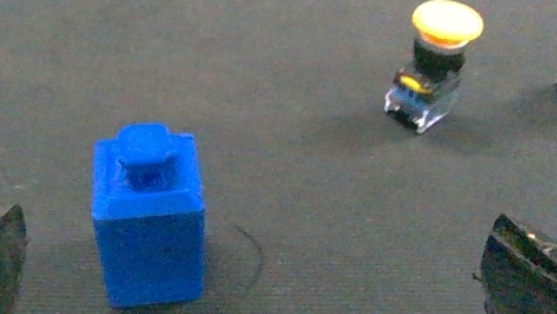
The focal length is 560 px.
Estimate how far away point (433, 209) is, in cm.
31.9
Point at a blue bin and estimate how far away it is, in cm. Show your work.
Location: (148, 206)
Opposite edges: (93, 220), (204, 208)
Size in the image = sqrt((204 - 93)^2 + (220 - 208)^2) = 112 px
Actual size ≈ 4.5 cm
Distance from the camera = focal length * actual size / size in the image = 560 * 4.5 / 112 = 22.5 cm
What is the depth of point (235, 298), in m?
0.272
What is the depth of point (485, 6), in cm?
50.7
